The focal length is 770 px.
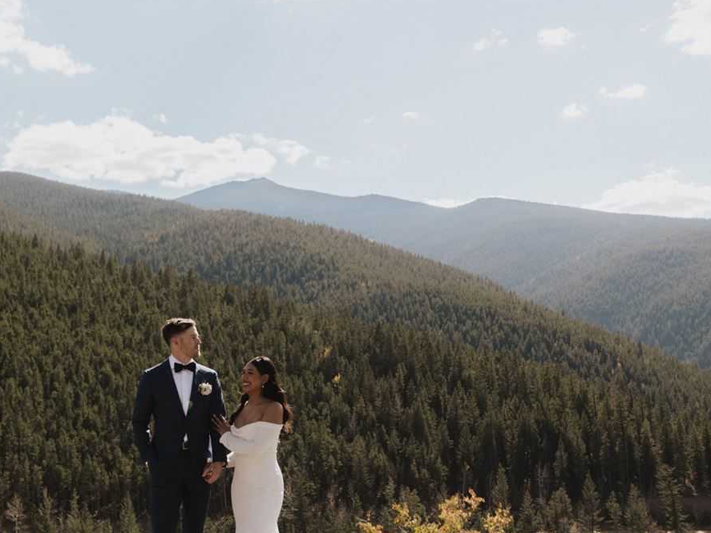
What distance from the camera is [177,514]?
12.8 metres

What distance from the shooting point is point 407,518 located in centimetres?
1717

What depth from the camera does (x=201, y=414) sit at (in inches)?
488

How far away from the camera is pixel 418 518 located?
16.3 m

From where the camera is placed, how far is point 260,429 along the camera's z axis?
40.1 ft
